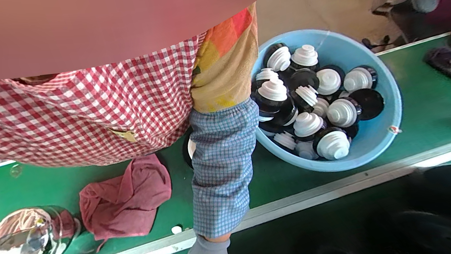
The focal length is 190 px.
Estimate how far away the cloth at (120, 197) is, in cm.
51.6
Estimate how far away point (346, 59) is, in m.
0.445
